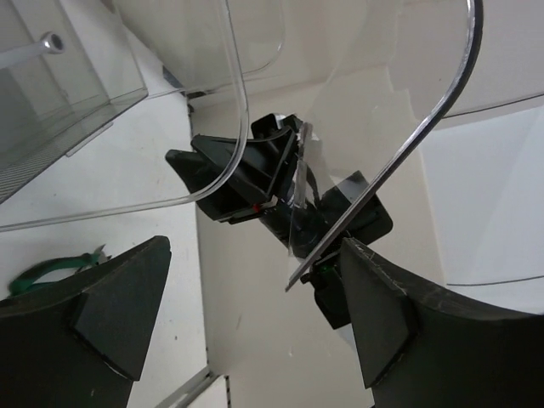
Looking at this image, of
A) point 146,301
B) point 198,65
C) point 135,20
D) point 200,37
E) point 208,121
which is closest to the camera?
point 146,301

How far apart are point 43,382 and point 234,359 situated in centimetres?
86.2

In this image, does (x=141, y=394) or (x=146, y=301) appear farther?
(x=141, y=394)

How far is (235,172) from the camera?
0.29 metres

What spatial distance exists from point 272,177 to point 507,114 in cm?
151.9

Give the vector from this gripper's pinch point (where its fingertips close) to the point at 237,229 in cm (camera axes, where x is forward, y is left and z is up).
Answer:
(75.3, 7.0, -4.4)

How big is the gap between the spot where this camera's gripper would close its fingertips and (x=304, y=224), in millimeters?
216

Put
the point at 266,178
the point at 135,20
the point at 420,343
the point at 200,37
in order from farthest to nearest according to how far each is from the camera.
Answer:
the point at 200,37 → the point at 135,20 → the point at 266,178 → the point at 420,343

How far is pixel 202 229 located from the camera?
3.052 ft

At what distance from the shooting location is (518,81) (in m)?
1.17

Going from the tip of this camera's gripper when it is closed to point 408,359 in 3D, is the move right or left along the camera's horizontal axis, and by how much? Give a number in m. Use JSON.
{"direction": "right", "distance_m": 0.039}

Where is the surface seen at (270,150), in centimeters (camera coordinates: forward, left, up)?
(32.9, -0.5, 5.6)

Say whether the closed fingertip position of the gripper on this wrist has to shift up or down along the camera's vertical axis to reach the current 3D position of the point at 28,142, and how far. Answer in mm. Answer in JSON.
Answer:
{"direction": "up", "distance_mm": 94}

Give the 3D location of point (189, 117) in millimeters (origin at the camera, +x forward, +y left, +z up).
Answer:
(895, 205, 240)

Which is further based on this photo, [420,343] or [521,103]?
[521,103]

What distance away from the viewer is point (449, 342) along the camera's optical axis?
2.37 inches

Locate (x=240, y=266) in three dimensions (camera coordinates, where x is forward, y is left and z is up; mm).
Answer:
(888, 68, -157)

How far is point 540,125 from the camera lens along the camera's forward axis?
4.462 ft

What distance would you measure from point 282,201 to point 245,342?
2.097 feet

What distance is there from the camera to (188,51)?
74.4 centimetres

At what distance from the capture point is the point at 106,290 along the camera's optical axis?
94 mm

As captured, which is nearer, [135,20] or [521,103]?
[135,20]

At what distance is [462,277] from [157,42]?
1.38 meters

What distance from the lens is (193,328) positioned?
28.50 inches

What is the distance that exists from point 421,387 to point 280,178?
261 millimetres

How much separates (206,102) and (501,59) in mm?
920

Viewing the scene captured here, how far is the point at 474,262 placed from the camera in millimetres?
1350
